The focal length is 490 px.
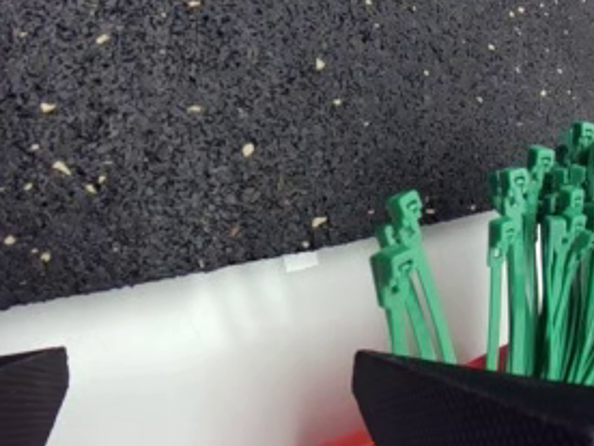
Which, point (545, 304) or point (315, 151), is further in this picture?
point (315, 151)

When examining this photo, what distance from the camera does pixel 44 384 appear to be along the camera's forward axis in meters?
0.08

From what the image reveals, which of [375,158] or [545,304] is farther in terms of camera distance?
[375,158]

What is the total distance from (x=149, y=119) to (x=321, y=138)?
0.07 meters

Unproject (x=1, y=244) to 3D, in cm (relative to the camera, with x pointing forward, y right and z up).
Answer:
(13.4, -9.2, -0.7)

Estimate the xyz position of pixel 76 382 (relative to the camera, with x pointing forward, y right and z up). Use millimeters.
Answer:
(155, -77, -57)

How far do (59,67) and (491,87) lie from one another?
20.0cm

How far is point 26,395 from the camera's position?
0.08m

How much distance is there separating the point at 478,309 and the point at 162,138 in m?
0.18

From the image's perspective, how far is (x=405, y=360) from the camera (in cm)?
9.0

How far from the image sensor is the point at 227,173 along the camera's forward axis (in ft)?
0.55

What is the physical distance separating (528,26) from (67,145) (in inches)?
9.99

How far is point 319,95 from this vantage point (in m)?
0.18

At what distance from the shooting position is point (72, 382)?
6.06 inches

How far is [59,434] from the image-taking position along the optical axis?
151 mm

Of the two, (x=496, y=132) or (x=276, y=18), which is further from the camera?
(x=496, y=132)

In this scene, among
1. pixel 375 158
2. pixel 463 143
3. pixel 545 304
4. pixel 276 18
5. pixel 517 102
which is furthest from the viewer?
pixel 517 102

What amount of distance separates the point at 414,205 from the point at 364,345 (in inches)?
3.95

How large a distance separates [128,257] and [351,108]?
4.07 inches

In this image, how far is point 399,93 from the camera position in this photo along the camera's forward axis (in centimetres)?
20.3

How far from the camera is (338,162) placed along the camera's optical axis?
18.9 centimetres

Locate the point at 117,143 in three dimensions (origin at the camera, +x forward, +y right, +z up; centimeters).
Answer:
(15.1, -5.8, 2.6)

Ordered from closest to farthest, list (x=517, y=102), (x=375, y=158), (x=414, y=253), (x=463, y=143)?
(x=414, y=253) < (x=375, y=158) < (x=463, y=143) < (x=517, y=102)
